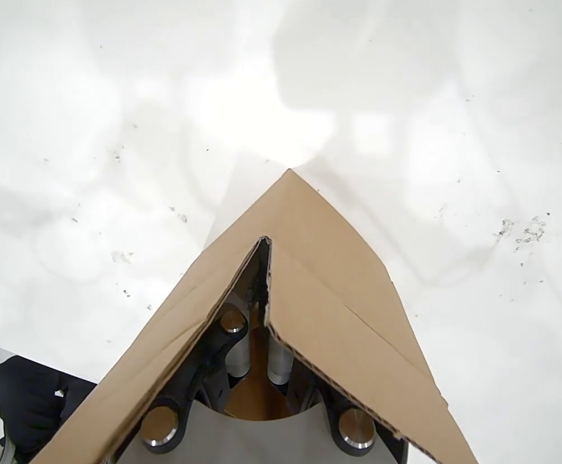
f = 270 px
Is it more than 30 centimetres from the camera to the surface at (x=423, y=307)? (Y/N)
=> N
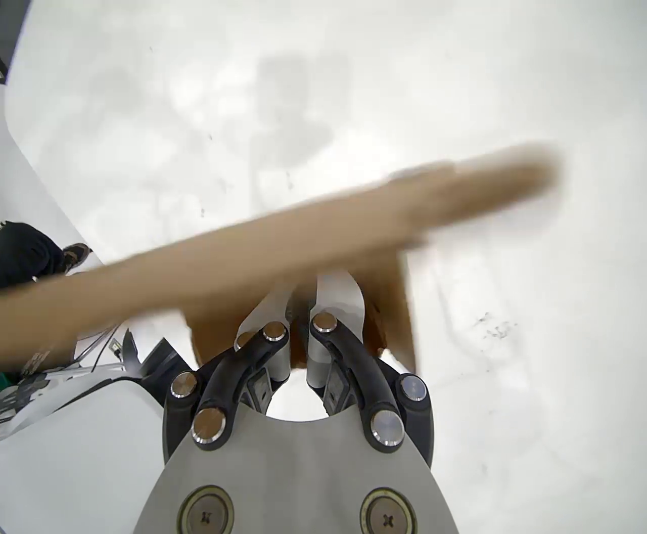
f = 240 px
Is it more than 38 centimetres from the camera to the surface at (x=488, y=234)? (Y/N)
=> N
